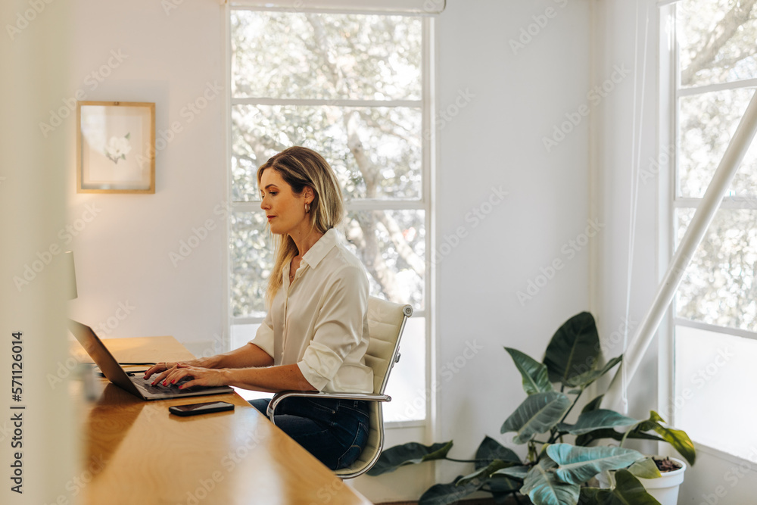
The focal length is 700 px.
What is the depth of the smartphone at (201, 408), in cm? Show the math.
Edge pixels: (170, 412), (234, 405)
Real size across the line of sight ≈ 14.3 cm
Size in the image = √((234 − 170)² + (412 − 405)²) = 64 px
Distance from the camera = focal length × real size ÷ size in the image = 700 × 14.3 ÷ 64 = 156.4 cm
